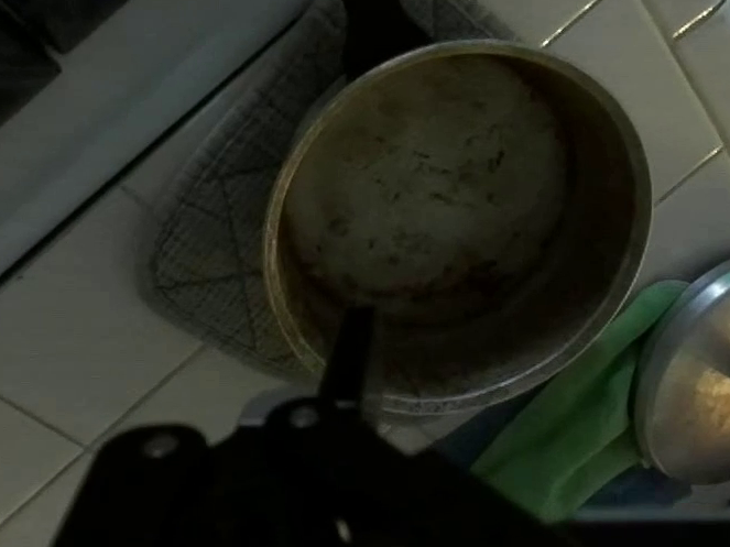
1. By what amount is the round lid @ (703,433) deeper than the grey pot holder @ (211,258)? (Unit: centimeters) Return JSON.
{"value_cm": 7.8}
2. Estimate the distance between the camera and the green cloth @ (565,449). (Unit: centimeters) Return JSON.
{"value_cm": 42.3}
3. Is the metal saucepan @ (455,185) more than 20 centimeters from where the picture was taken? Return JSON.
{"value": true}
4. The point at (595,144) — depth? (Unit: centimeters) Return JSON.
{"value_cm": 34.2}
5. Tell me if the point at (590,100) is farther away than the point at (98,221). Return JSON.
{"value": false}
6. What's the camera's distance to the point at (491,225)? (Unit: centimeters) Return JSON.
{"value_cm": 38.4}
7. Give me the depth of the point at (8,479). (Unit: centimeters) Return JSON.
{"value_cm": 40.4}
8. Need depth of the point at (391,77) from the camera. (Unit: centimeters) Return JSON.
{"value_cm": 33.0}
